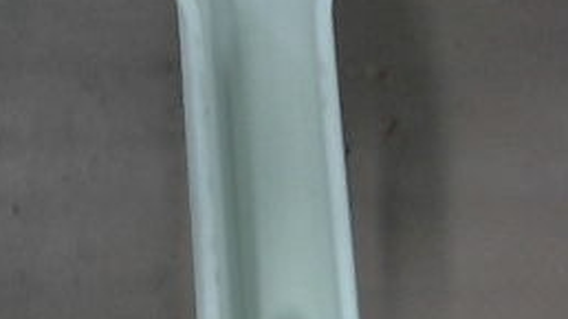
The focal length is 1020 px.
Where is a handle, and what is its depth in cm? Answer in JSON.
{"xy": [278, 306], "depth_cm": 19.7}
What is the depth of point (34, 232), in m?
0.27
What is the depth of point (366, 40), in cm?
26.8
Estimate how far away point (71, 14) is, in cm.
26.4
